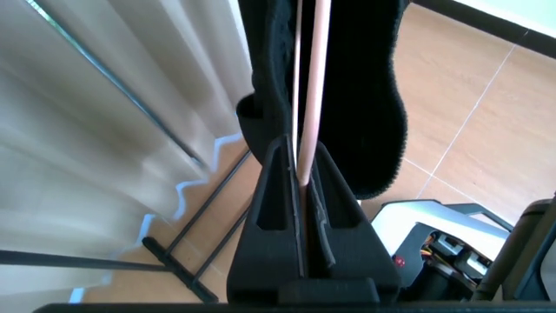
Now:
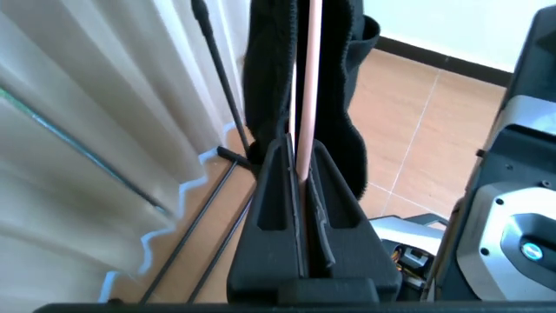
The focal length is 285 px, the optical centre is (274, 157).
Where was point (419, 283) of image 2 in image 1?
[449, 271]
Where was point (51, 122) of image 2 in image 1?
[103, 64]
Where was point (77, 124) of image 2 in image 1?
[126, 69]
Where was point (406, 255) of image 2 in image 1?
[439, 241]
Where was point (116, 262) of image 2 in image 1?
[153, 205]
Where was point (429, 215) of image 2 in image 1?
[473, 205]
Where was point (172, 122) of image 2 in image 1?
[215, 75]
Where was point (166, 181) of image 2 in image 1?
[203, 134]
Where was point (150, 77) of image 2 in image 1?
[198, 25]
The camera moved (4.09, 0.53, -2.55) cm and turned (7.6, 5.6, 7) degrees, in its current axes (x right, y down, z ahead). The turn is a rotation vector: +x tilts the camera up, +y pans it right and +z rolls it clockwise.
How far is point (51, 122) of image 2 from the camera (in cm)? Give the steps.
Same point in image 1: (103, 64)
Lens distortion: small
Corrected for the turn = (103, 64) rotated by (-7.6, -5.6, -7) degrees = (60, 123)
Shift in x = 60 - 51 = 9 px, too small to triangulate
Estimated depth ≈ 66.7 cm
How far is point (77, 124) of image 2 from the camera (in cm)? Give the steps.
Same point in image 1: (126, 69)
Lens distortion: small
Corrected for the turn = (126, 69) rotated by (-7.6, -5.6, -7) degrees = (86, 126)
Shift in x = 86 - 77 = 9 px, too small to triangulate
Estimated depth ≈ 72.0 cm
